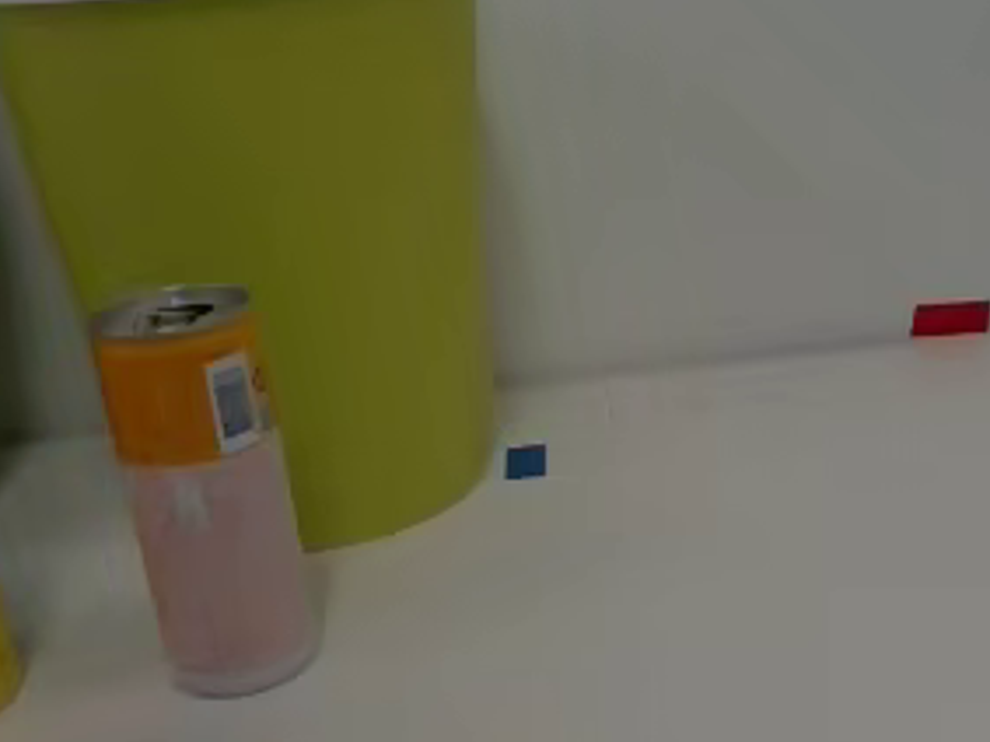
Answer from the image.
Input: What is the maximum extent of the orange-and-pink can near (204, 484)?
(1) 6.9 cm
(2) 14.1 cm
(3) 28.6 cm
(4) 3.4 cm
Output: 2
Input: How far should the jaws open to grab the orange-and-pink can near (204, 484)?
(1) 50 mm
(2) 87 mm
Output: 1
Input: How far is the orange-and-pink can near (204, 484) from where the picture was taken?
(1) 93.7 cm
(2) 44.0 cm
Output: 2
